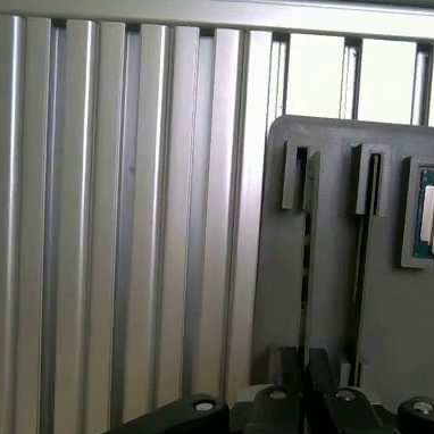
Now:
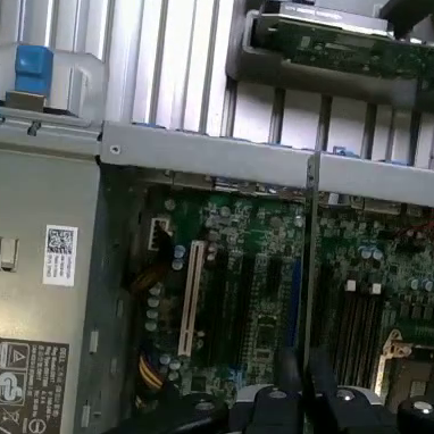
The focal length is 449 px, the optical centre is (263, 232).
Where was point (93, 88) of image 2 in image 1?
out of view
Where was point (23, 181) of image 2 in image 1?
out of view
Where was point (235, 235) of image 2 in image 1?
out of view
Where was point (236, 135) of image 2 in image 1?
out of view
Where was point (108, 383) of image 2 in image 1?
out of view
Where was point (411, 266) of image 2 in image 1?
out of view
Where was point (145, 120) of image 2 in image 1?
out of view
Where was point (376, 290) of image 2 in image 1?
out of view
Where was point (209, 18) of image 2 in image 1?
hidden
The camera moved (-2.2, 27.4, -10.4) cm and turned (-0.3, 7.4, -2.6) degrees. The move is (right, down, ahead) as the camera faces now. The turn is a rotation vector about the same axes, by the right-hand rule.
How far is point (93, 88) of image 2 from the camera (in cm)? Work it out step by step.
In image 1: out of view, so can't triangulate
Depth: about 21.9 cm
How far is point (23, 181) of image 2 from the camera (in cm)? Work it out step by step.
In image 1: out of view, so can't triangulate
Depth: about 18.7 cm
